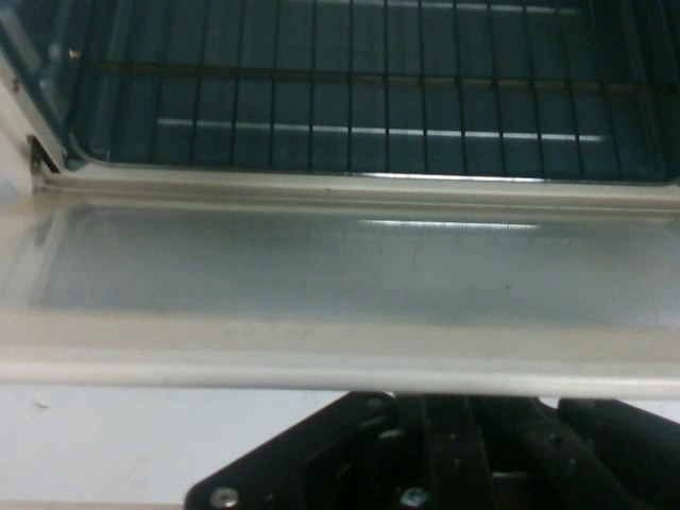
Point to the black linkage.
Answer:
(446, 445)

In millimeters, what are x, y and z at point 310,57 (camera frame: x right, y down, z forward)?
(-20, -134, 439)

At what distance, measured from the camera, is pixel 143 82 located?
423mm

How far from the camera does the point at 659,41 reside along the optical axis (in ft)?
1.461

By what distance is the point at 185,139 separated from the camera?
0.411m

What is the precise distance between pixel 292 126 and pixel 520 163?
0.488 ft

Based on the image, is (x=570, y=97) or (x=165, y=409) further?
(x=570, y=97)

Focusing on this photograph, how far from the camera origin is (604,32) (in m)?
0.458

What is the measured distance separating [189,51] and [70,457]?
26.5 centimetres

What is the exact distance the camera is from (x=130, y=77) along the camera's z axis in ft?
1.385

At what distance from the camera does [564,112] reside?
432 millimetres

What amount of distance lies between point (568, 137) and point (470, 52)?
0.294 ft

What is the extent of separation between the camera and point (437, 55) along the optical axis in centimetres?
44.4

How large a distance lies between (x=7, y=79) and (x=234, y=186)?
0.124 metres

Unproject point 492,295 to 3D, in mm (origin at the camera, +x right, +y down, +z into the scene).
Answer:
(92, 25, 391)

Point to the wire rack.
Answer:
[351, 96]

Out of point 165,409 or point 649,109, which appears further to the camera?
point 649,109

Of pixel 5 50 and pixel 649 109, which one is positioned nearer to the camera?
pixel 5 50

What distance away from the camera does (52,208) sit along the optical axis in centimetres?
38.0
